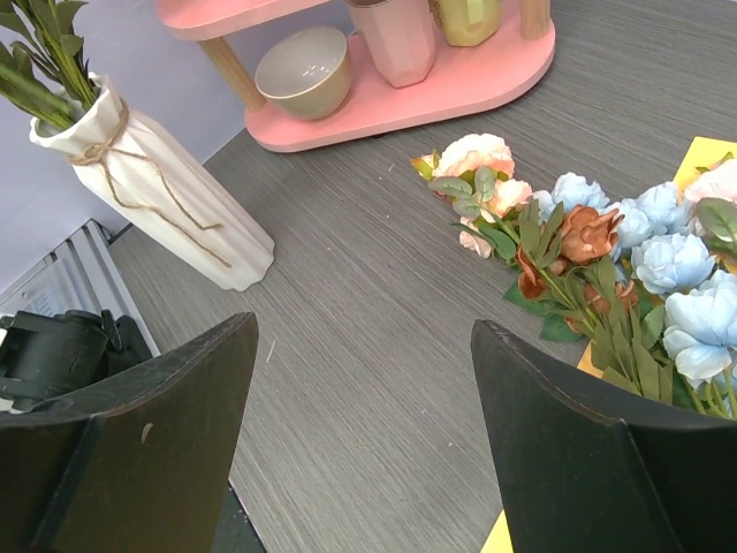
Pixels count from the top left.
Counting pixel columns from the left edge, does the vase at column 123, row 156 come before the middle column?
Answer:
yes
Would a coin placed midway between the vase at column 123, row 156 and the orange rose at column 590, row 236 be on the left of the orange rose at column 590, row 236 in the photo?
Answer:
yes
